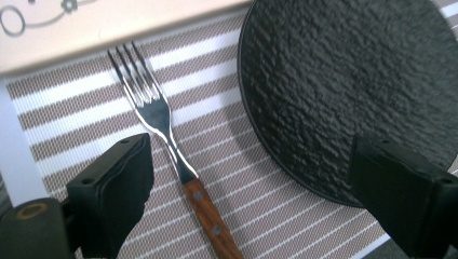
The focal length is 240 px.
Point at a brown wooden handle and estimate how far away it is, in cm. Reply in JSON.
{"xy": [225, 247], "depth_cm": 16.5}
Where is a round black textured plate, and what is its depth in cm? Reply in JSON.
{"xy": [349, 62], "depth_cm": 20.4}
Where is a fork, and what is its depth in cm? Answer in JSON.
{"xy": [147, 98], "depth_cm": 17.4}
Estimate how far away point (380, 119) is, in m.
0.201
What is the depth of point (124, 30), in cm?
17.4
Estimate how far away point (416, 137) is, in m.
0.198
